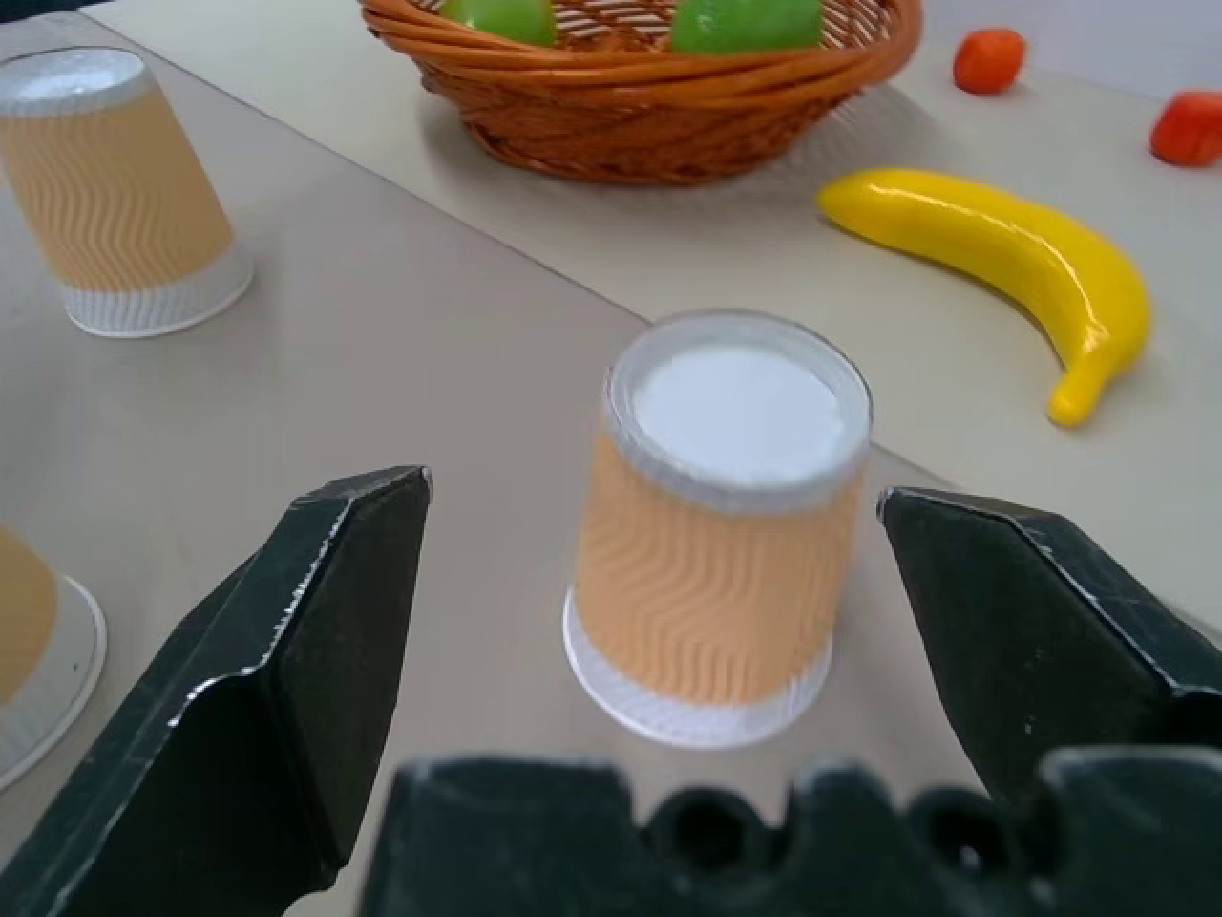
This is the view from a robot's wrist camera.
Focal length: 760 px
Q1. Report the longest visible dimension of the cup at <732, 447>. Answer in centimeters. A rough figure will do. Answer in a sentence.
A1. From one end to the other, the cup at <732, 447> is roughly 10cm.

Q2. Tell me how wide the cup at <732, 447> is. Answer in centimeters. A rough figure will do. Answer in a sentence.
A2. For the cup at <732, 447>, the width is 6cm.

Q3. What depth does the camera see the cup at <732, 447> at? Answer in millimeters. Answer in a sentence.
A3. Looking through the camera, the cup at <732, 447> is about 140mm away.

